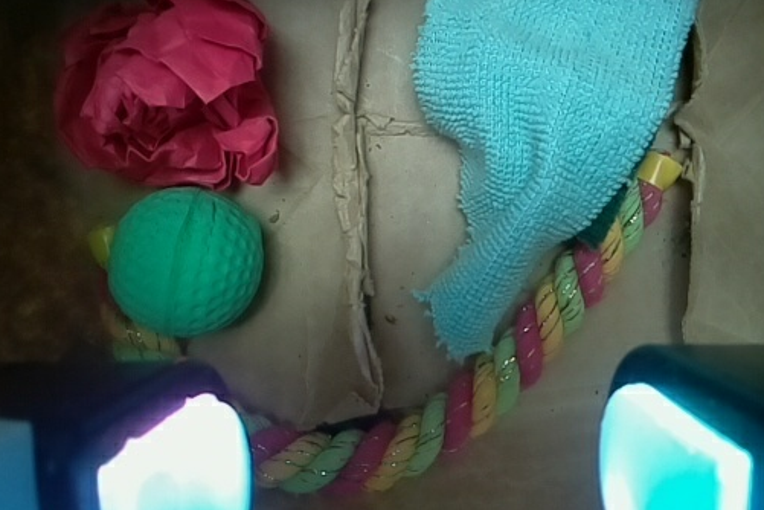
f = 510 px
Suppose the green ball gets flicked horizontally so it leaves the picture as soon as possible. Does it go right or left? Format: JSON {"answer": "left"}
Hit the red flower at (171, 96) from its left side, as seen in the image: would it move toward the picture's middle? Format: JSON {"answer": "yes"}
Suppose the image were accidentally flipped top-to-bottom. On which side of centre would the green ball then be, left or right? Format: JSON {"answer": "left"}
